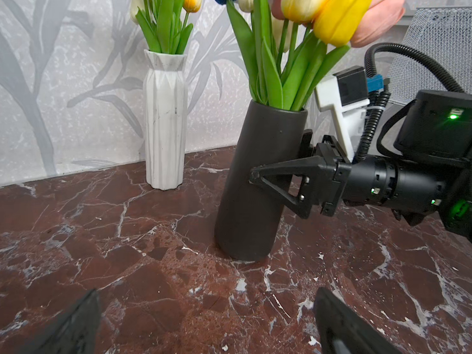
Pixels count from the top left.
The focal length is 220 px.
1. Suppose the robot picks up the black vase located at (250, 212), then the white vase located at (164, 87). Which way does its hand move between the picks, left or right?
left
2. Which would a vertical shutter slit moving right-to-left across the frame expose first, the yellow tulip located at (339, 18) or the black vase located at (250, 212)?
the yellow tulip
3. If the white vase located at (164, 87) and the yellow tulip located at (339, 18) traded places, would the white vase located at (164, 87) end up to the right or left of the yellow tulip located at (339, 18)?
right
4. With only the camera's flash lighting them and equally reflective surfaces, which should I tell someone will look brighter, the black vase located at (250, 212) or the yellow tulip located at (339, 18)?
the yellow tulip
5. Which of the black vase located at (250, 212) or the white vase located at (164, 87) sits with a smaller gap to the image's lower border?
the black vase
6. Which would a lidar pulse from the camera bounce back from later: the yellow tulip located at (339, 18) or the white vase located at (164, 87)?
the white vase
